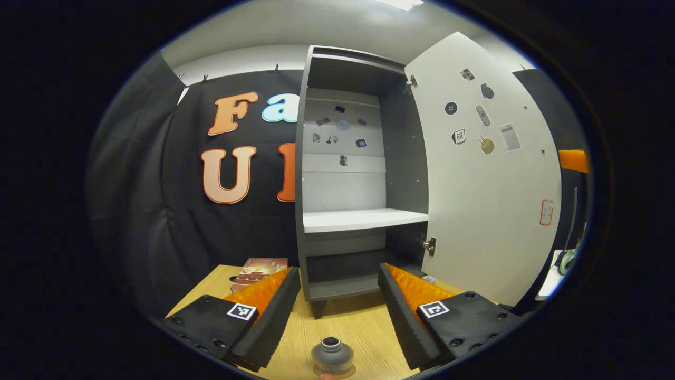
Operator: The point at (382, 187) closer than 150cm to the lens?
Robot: yes
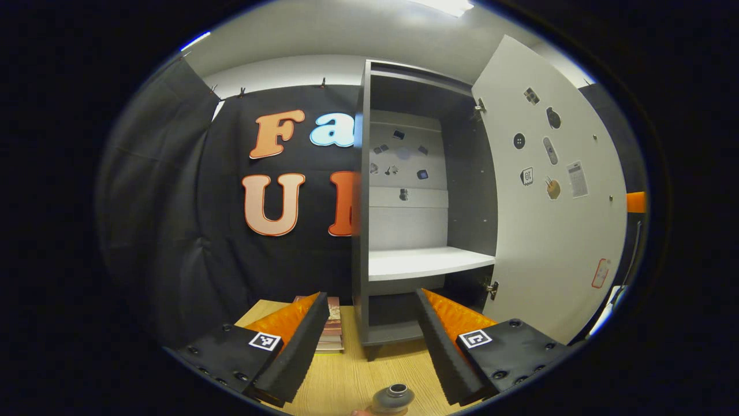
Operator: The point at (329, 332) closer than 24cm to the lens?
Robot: no
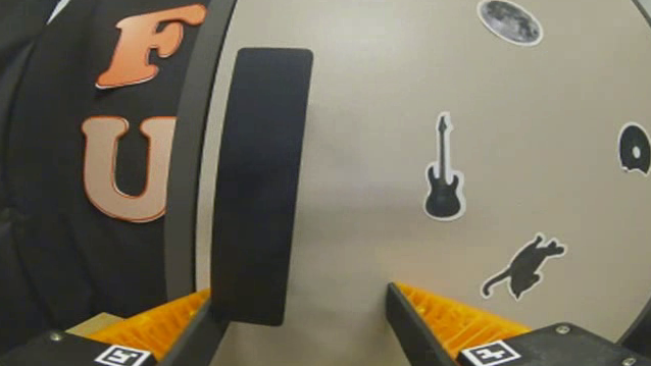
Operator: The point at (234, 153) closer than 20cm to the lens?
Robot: yes
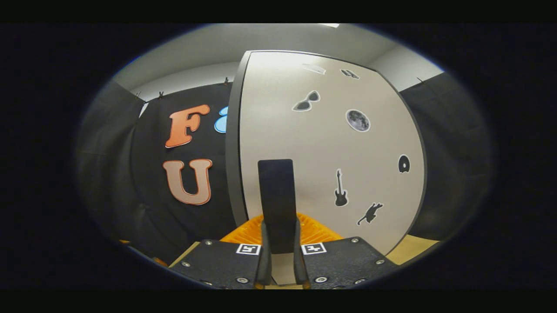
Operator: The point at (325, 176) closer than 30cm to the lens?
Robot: yes
